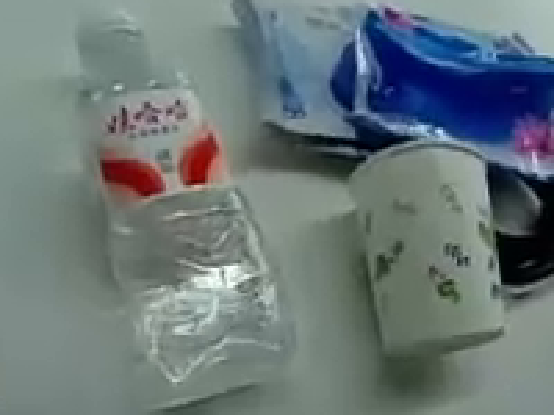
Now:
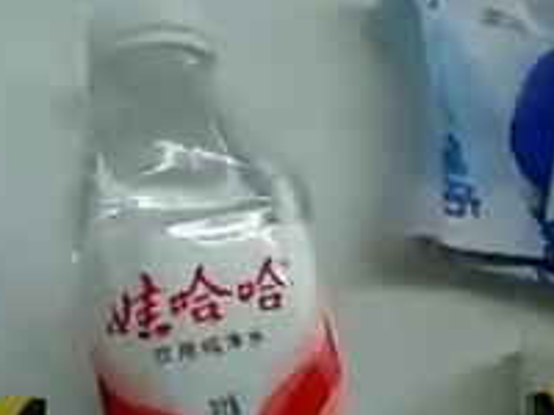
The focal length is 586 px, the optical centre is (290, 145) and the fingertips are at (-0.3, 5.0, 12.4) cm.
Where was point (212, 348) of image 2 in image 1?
[155, 132]
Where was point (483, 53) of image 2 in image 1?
[310, 42]
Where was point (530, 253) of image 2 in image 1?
[344, 136]
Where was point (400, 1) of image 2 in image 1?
[249, 17]
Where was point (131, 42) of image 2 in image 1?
[99, 31]
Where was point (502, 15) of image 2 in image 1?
[323, 21]
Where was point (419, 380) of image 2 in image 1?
[290, 220]
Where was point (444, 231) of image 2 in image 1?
[282, 120]
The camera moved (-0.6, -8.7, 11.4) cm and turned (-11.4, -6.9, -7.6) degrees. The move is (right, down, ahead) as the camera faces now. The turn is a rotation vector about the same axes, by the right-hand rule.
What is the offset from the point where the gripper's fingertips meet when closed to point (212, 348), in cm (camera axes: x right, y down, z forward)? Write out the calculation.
Same point in image 1: (155, 132)
Lens distortion: small
Without the rotation = (155, 132) rotated by (11.4, 6.9, 7.6) degrees = (236, 2)
Shift in y = 2 - 348 = -346 px
Pixels from centre = 2 - 145 = -143 px
Depth = (focal length * move down - pixels from centre * move ahead) / shift = (586 * (-8.7) - (-143) * 11.4) / (-346) = (-5098.2 - (-1630.2)) / (-346) = -3468 / (-346) = 10.0 cm
Right of the camera ~ -1.4 cm
Down from the camera ~ 3.6 cm
From the fingertips = (right, down, depth) - fingertips = (-1.4, 3.6, 10.0) - (-0.3, 5.0, 12.4) = (-1.1, -1.4, -2.4) cm
Between the fingers? maybe
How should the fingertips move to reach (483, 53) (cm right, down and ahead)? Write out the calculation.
Same point in image 1: (310, 42)
Lens distortion: small
Without the rotation = (310, 42) rotated by (11.4, 6.9, 7.6) degrees = (407, -78)
Shift in y = -78 - 53 = -131 px
Pixels from centre = -78 - 145 = -223 px
Depth = (focal length * move down - pixels from centre * move ahead) / shift = (586 * (-8.7) - (-223) * 11.4) / (-131) = (-5098.2 - (-2542.2)) / (-131) = -2556 / (-131) = 19.5 cm
Right of the camera ~ 6.8 cm
Down from the camera ~ -3.2 cm
From the fingertips = (right, down, depth) - fingertips = (6.8, -3.2, 19.5) - (-0.3, 5.0, 12.4) = (7.1, -8.2, 7.1) cm
Between the fingers? no
